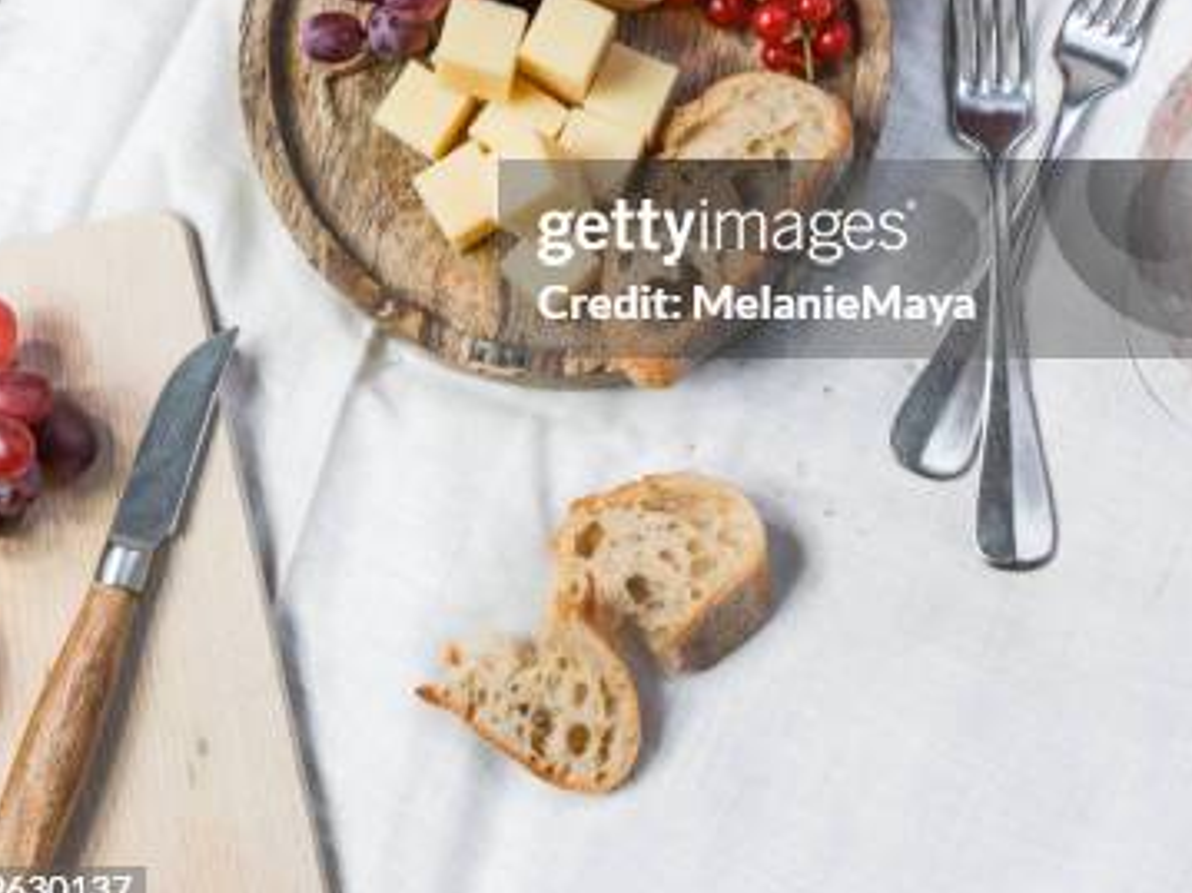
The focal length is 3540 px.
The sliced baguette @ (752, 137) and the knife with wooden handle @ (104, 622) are 227mm apart.
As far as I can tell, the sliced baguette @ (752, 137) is 1007mm from the camera.
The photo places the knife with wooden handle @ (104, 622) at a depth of 994mm.
